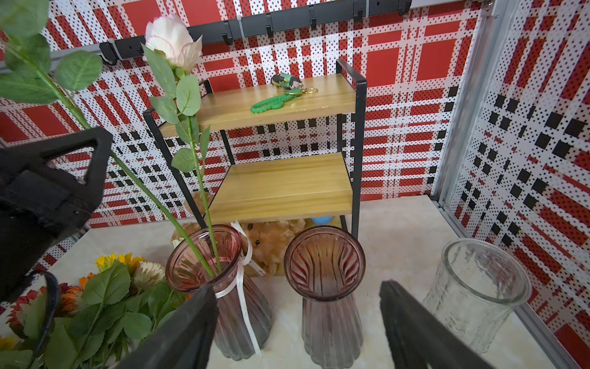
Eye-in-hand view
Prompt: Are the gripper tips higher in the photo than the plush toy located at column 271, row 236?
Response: No.

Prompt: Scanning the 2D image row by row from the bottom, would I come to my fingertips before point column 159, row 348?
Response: No.

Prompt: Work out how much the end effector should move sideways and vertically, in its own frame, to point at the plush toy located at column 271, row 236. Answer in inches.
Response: Move the gripper 2.2 in left and 8.0 in down.

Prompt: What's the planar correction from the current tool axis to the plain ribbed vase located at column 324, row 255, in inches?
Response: Go 1.4 in right and 5.0 in down.

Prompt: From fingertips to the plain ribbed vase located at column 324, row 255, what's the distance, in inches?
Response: Close to 7.9 in.

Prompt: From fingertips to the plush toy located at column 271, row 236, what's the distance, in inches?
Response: Close to 13.7 in.

